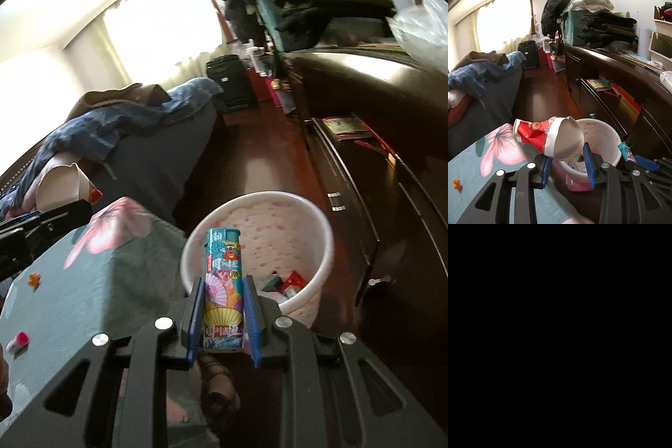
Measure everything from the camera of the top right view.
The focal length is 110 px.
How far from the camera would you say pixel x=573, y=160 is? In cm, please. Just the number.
45.8
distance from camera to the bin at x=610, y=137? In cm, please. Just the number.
35.6
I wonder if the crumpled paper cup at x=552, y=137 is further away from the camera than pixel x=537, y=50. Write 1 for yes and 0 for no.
0
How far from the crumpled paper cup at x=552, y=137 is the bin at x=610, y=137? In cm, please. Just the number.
34.1
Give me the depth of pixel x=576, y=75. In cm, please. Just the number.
90.8
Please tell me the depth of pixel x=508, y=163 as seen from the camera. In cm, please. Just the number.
20.6
